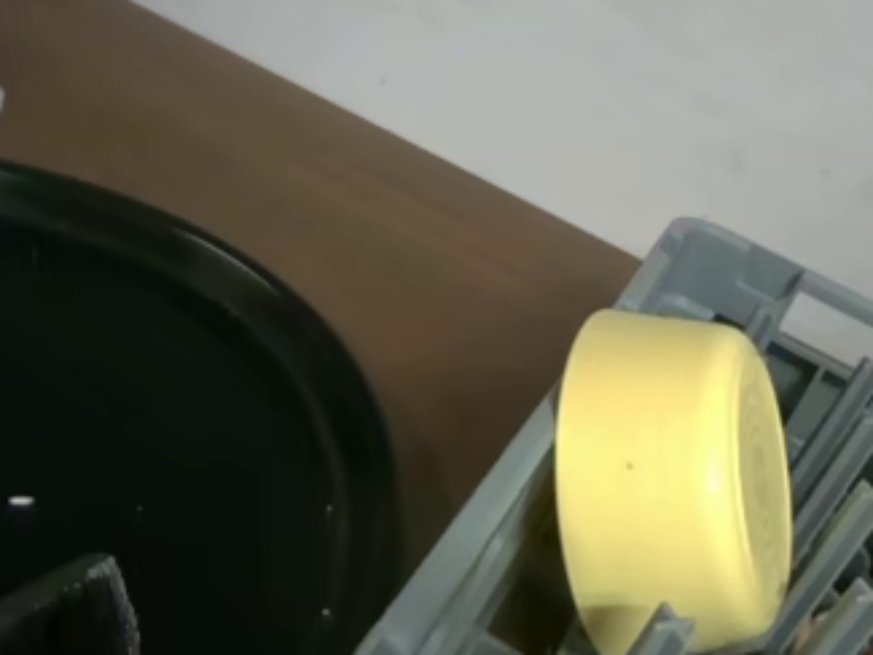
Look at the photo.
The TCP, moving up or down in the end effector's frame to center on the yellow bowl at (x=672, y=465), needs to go 75mm down.
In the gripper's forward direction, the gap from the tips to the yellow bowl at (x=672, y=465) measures 128mm.
